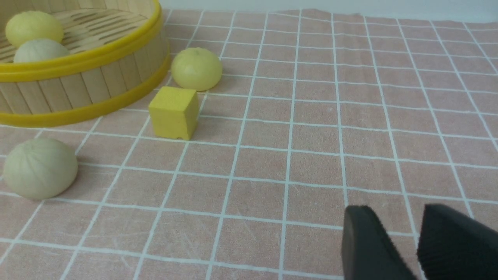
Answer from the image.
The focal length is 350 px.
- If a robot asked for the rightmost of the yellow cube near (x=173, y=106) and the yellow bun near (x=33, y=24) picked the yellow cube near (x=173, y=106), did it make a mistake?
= no
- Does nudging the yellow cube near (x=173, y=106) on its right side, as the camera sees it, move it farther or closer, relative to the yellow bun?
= closer
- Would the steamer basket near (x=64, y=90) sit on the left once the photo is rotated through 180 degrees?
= no
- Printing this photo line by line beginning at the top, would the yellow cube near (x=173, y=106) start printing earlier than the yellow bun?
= no
